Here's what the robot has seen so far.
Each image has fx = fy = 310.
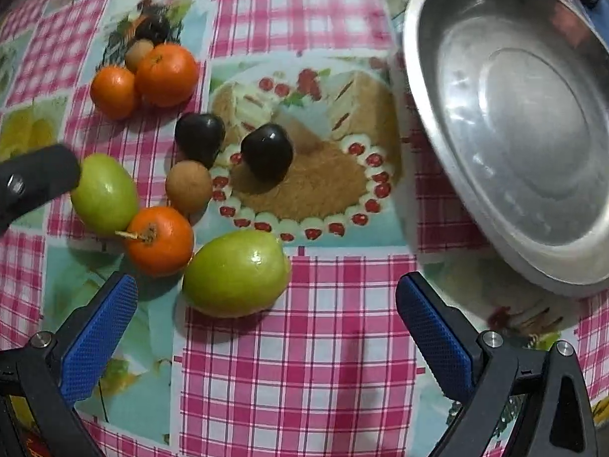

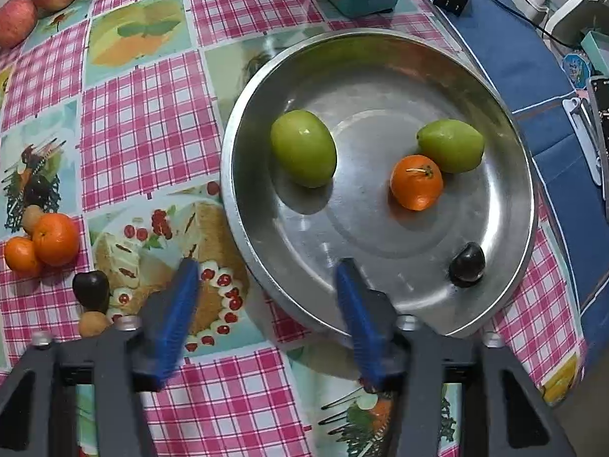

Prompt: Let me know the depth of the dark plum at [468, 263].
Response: 0.167 m

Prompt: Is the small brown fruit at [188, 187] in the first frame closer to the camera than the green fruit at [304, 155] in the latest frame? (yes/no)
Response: yes

